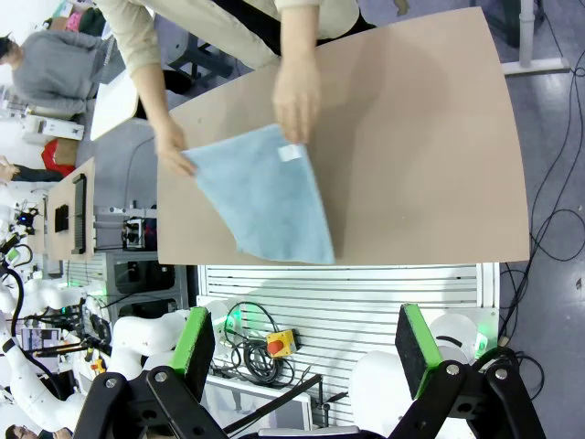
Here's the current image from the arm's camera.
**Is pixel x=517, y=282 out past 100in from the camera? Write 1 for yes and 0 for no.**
0

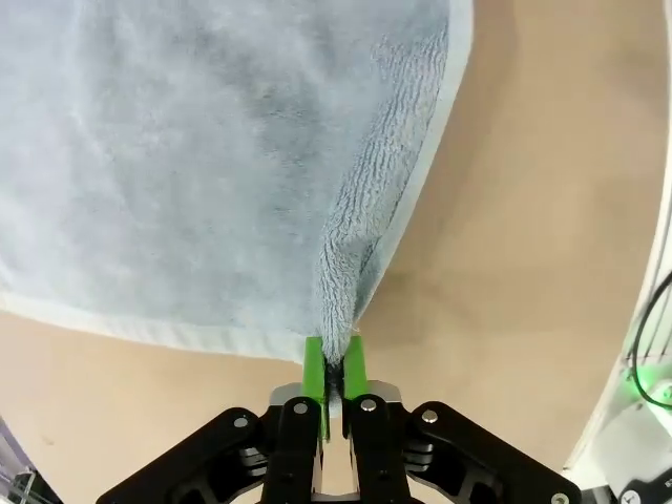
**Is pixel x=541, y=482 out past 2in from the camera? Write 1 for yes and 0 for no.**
1

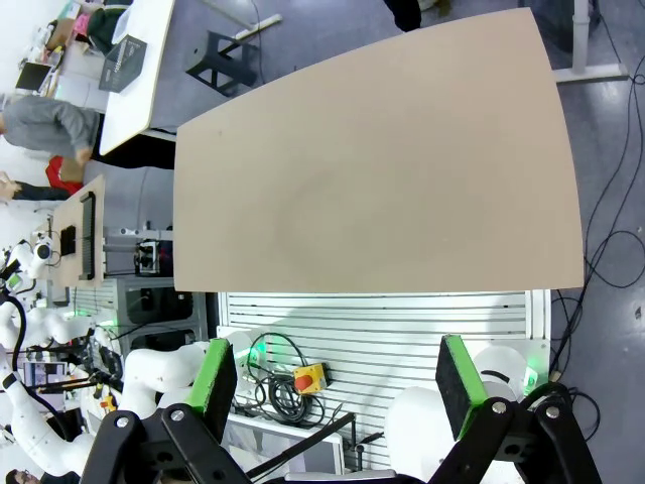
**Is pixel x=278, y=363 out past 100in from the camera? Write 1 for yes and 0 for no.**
0

